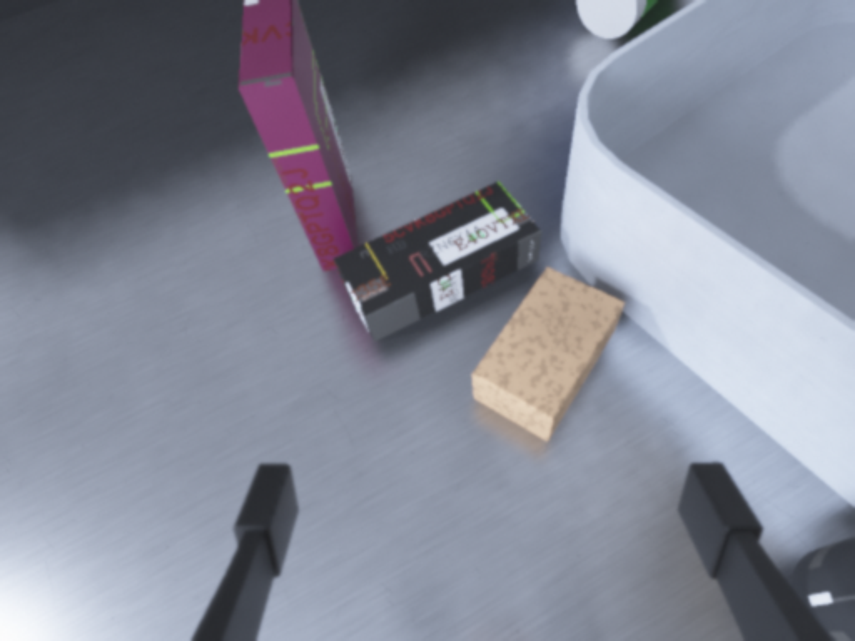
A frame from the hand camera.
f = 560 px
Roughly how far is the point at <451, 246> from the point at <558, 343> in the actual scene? ~3.4 inches.
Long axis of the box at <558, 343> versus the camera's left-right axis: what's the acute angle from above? ~55 deg.
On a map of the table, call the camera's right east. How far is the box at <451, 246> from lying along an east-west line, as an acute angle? ~27 deg.
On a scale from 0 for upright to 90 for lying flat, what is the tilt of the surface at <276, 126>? ~0 deg.
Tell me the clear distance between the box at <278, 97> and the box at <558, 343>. ~4.4 inches.
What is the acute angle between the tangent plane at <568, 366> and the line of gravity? ~90 deg.
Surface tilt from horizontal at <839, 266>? ~0 deg.
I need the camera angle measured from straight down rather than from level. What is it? ~31 deg.
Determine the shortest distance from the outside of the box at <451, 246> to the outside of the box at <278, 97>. ~0.3 inches.
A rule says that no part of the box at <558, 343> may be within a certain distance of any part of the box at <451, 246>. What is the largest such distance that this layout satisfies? ~1.0 inches.
